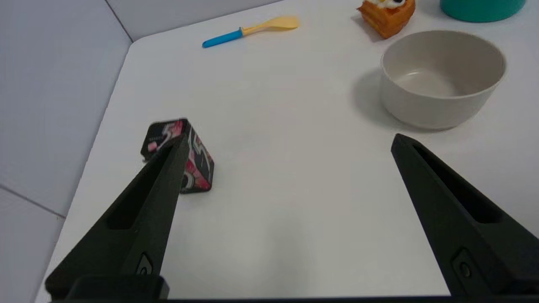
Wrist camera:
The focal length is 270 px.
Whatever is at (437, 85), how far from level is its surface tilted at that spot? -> about 9°
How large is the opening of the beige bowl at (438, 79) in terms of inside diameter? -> about 11 centimeters
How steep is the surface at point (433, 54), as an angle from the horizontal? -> about 81°
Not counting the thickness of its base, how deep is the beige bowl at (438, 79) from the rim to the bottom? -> about 5 centimeters
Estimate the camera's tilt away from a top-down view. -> about 40°
